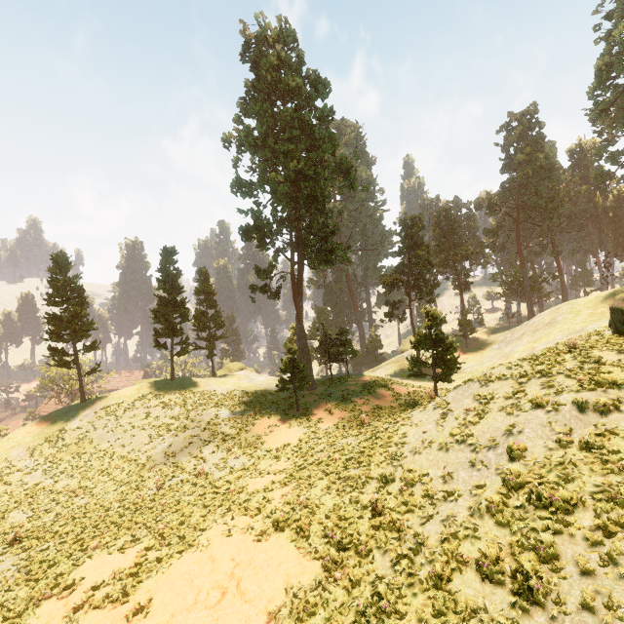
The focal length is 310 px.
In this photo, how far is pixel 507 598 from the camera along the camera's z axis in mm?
6684

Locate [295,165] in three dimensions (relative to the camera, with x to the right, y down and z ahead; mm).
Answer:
(-1572, -14337, 30484)

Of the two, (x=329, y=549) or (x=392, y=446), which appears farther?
(x=392, y=446)

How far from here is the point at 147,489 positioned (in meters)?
20.6

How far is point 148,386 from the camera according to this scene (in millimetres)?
36062

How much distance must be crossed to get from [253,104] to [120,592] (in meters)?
38.4

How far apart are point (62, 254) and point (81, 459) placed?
69.5 ft

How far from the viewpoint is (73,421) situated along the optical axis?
30641mm

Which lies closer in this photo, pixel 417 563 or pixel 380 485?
pixel 417 563

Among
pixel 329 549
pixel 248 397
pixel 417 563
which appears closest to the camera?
pixel 417 563

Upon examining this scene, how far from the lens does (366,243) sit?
78.6 metres

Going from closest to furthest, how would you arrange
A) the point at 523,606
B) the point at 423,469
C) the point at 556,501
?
1. the point at 523,606
2. the point at 556,501
3. the point at 423,469

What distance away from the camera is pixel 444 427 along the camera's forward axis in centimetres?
1398

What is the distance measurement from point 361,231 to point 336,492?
228 feet

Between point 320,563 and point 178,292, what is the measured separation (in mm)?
34578

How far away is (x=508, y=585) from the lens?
7012 mm

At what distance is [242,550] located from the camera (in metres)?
11.7

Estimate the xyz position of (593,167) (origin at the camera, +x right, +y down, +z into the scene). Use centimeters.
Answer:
(5809, -2990, 6444)

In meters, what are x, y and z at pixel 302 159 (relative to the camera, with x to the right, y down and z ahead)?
(-0.94, -15.47, 31.62)

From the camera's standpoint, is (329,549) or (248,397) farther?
(248,397)

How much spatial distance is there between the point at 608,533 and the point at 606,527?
0.11 metres

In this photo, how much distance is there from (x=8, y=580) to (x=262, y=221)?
1205 inches

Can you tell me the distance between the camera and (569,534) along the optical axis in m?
7.16
